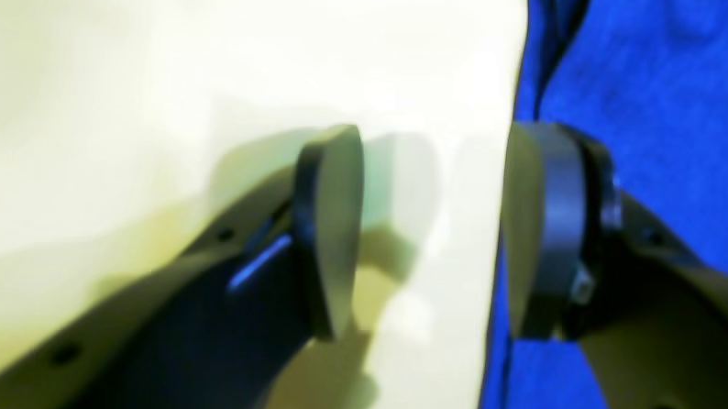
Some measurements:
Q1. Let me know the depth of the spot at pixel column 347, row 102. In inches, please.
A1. 5.1

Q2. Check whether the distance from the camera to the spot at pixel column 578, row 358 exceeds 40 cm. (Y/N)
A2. N

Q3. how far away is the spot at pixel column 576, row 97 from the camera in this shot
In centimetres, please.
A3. 16.0

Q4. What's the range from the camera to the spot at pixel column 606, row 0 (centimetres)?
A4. 15.5

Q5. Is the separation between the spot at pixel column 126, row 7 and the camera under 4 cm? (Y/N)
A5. N

